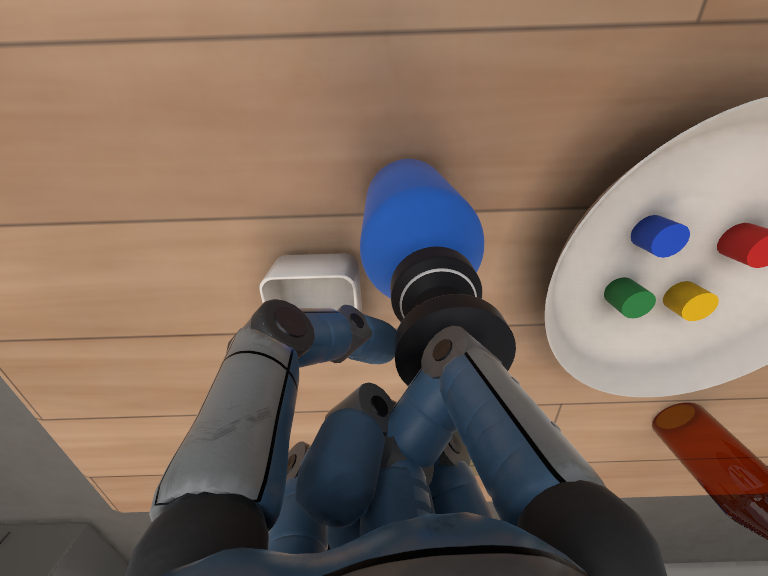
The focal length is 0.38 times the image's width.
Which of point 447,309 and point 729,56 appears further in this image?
point 729,56

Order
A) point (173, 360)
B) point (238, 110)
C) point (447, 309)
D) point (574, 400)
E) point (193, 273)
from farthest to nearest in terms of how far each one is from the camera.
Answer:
point (574, 400) → point (173, 360) → point (193, 273) → point (238, 110) → point (447, 309)

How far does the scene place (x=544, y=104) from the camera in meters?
0.23

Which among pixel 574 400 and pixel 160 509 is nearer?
pixel 160 509

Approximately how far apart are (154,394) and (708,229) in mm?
576

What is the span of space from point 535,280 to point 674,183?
4.85 inches

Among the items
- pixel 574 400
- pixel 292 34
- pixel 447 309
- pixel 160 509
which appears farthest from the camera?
pixel 574 400

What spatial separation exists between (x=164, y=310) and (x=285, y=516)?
29.6 cm

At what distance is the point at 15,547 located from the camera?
182.8 centimetres

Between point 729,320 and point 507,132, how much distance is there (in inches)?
11.53

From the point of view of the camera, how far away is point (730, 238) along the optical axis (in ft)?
0.87

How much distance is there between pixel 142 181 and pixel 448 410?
29.6 centimetres

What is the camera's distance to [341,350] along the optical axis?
0.295ft

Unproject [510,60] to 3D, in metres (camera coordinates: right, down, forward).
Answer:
(0.086, -0.155, 0.215)

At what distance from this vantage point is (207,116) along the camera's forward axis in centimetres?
22.9

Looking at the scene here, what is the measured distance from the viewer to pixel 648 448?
16.84 inches

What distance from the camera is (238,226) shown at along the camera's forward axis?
0.27 meters

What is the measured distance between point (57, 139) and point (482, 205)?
12.93 inches

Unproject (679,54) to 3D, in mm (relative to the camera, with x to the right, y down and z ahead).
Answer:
(201, -159, 215)

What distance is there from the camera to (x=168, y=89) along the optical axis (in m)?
0.22

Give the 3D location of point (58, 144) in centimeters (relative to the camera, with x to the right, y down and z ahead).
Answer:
(-24.3, -10.7, 23.6)

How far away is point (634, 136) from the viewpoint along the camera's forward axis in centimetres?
23.9

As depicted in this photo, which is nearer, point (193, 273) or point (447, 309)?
point (447, 309)
